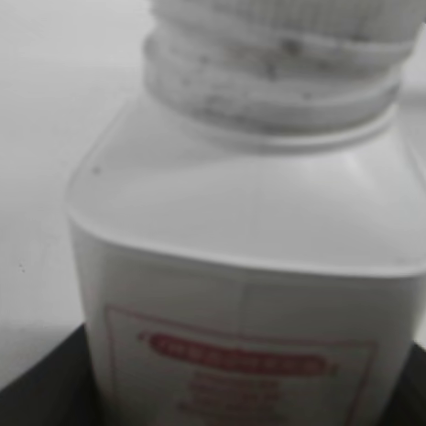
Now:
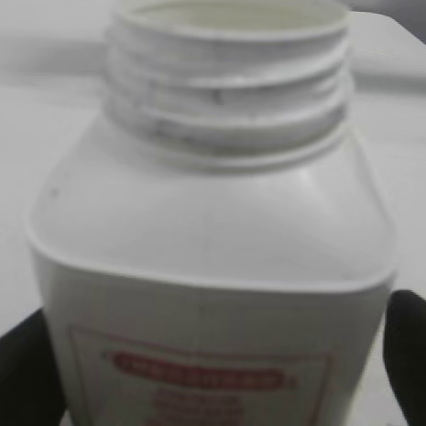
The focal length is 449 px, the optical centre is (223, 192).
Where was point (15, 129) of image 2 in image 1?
[31, 117]
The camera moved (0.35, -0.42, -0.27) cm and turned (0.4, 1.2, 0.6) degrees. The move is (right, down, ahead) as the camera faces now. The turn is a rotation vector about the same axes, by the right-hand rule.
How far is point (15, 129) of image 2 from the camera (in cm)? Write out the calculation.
Same point in image 1: (31, 117)
Lens distortion: small
Without the rotation = (31, 117) rotated by (-0.4, -1.2, -0.6) degrees = (19, 122)
Disparity in y = 122 − 129 = -7 px, too small to triangulate
Depth by eye ≈ 27.3 cm
